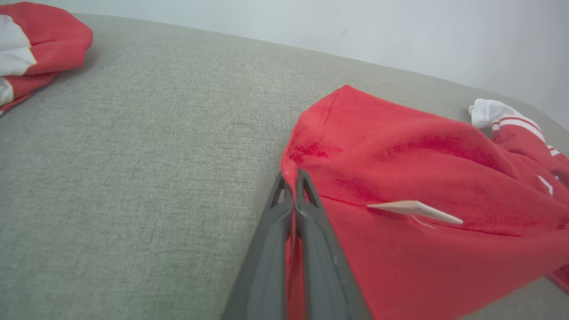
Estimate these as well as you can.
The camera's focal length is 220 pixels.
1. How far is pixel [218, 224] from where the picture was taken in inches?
4.8 inches
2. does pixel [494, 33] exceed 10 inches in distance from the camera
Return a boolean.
true
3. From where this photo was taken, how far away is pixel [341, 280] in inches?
2.2 inches
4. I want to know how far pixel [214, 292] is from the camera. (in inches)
4.1 inches
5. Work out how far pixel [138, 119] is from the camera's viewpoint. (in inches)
6.3 inches
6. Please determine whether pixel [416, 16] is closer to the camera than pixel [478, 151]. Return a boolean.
false
